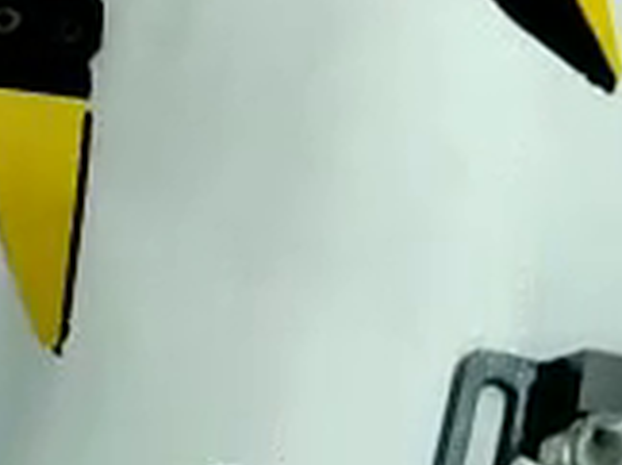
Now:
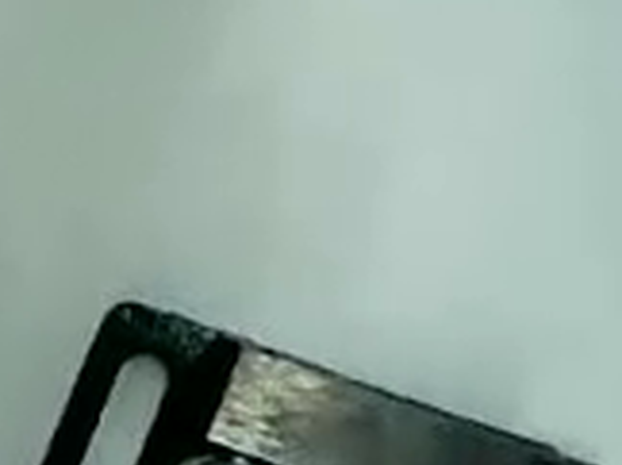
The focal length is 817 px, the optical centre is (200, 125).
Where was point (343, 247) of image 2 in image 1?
[597, 289]
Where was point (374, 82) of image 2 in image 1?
[590, 176]
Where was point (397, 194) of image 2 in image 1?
[621, 248]
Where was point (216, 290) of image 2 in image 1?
[525, 332]
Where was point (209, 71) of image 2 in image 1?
[486, 185]
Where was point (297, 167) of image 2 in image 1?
[557, 241]
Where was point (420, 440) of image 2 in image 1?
out of view
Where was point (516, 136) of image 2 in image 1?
out of view
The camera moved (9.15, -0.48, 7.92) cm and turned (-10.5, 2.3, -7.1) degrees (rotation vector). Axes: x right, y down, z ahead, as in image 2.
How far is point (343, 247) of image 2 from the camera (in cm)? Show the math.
Same point in image 1: (597, 289)
Lens distortion: too large to triangulate
Depth ≈ 20.2 cm
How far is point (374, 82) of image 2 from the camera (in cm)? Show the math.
Same point in image 1: (590, 176)
Lens distortion: too large to triangulate
Depth ≈ 21.6 cm
